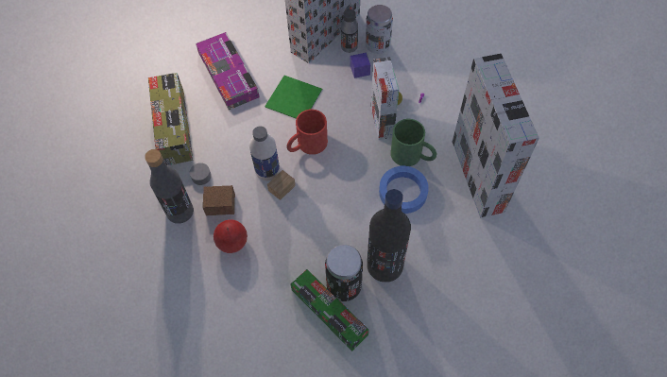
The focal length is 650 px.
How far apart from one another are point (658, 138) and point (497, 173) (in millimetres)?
512

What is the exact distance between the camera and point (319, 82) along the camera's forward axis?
1597 mm

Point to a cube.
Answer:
(360,65)

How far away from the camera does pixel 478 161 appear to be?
1344 mm

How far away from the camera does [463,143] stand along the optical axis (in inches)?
55.97

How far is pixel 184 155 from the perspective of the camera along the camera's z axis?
1469mm

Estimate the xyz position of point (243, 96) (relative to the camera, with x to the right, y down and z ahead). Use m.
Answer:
(-0.214, -0.218, 1.546)

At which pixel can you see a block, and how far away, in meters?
[281, 184], 1.425 meters

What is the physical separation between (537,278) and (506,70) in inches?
17.00

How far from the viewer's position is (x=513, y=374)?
1.251 meters

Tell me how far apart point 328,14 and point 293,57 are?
0.145m

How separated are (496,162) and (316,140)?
16.08 inches

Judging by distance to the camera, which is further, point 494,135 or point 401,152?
point 401,152

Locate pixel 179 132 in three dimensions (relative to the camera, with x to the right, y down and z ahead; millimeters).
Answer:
(-341, -124, 1446)

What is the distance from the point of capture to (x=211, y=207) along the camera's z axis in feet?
4.567

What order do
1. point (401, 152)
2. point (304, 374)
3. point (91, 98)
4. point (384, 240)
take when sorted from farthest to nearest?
point (91, 98) → point (401, 152) → point (304, 374) → point (384, 240)

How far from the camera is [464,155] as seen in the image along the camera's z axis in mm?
1433

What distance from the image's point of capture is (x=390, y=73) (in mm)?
1375

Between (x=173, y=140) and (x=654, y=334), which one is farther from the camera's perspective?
(x=173, y=140)
